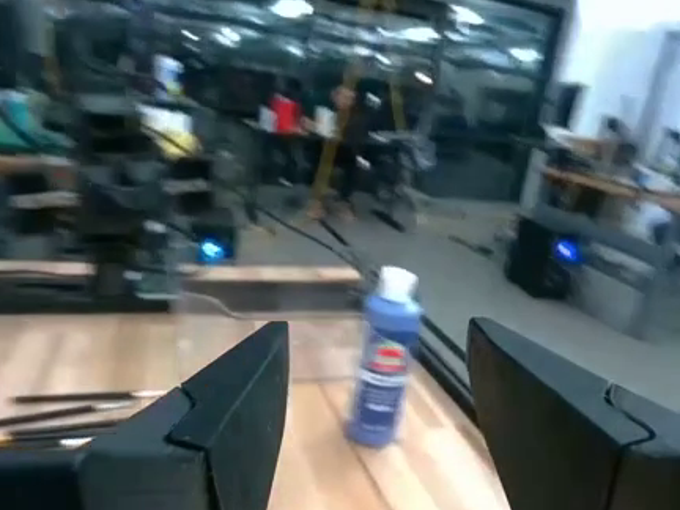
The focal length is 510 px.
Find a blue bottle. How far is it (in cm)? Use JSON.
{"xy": [394, 312], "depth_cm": 43.1}
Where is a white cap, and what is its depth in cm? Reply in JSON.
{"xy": [397, 280], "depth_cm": 43.4}
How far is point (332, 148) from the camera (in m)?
4.335
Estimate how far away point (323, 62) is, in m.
4.208
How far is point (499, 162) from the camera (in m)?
5.018
